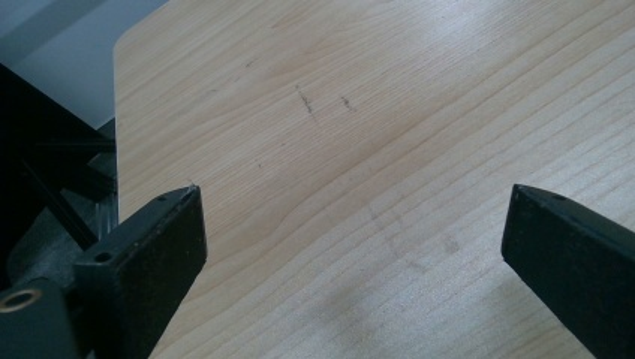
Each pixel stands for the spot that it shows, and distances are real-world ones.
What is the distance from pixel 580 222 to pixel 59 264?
56.88 inches

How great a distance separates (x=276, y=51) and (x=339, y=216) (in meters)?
0.149

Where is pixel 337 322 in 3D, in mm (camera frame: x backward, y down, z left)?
(-139, 61, -9)

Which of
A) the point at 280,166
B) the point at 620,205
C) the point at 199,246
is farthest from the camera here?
the point at 280,166

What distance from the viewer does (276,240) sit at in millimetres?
169

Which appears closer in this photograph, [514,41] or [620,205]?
[620,205]

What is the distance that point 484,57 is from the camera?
0.174 m

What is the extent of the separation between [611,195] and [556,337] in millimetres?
58

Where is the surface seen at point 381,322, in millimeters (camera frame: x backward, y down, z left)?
(-132, 58, -26)

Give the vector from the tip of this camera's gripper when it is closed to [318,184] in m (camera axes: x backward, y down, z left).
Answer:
(-0.062, -0.005, 0.009)

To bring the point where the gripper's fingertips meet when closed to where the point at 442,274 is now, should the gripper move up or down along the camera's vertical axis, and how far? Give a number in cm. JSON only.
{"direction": "down", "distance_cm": 3.1}

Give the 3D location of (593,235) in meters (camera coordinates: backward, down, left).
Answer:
(-0.064, 0.011, -0.055)

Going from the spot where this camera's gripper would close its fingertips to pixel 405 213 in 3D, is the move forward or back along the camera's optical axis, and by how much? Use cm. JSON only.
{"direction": "forward", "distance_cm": 3.6}

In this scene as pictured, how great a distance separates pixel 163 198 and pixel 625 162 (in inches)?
6.52

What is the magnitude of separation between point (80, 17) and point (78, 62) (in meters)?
0.164

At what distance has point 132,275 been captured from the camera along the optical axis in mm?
63

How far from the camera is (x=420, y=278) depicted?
134mm

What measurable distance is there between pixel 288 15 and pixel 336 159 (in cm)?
15.3

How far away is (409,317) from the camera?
129mm

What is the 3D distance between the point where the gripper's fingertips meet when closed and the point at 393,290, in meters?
0.050

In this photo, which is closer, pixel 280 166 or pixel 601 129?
pixel 601 129

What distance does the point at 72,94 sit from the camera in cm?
125.0

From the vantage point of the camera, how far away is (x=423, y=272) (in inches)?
5.30

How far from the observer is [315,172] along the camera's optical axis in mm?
180

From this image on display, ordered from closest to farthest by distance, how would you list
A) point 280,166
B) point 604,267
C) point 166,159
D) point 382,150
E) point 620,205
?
point 604,267, point 620,205, point 382,150, point 280,166, point 166,159

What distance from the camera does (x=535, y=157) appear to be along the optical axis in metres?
0.139

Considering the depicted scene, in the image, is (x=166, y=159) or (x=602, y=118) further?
(x=166, y=159)
